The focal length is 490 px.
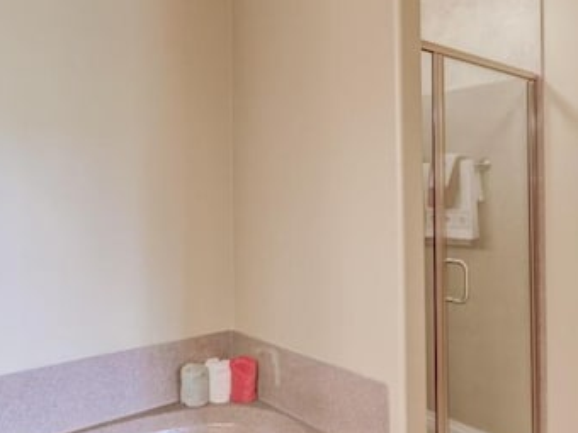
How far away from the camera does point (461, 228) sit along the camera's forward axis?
2.28 m

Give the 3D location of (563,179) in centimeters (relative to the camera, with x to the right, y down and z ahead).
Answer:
(131, -18, 234)

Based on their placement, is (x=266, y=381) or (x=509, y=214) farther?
(x=509, y=214)

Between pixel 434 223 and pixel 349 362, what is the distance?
707 mm

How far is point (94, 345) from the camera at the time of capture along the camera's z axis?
1.84m

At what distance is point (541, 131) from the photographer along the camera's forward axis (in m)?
2.39

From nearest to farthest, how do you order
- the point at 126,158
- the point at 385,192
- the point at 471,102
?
the point at 385,192 → the point at 126,158 → the point at 471,102

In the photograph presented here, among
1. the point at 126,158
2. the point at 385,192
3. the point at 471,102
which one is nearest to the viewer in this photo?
the point at 385,192

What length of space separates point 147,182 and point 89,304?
498mm

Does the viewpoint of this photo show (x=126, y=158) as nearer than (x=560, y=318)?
Yes

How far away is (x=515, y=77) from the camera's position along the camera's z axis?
2.32 metres

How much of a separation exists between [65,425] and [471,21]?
8.56ft

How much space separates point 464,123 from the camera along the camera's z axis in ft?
7.36

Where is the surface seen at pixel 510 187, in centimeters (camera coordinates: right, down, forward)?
(109, -15, 241)

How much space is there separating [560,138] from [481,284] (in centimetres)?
79

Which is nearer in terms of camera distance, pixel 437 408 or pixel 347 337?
pixel 347 337

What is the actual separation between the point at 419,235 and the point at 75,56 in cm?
135

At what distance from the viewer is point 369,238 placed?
160 centimetres

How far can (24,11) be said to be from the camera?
162 centimetres

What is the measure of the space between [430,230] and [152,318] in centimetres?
118

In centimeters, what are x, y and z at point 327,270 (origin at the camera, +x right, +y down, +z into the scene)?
(14, 19, 176)

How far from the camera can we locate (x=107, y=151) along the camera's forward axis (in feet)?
5.99

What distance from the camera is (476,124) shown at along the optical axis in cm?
229
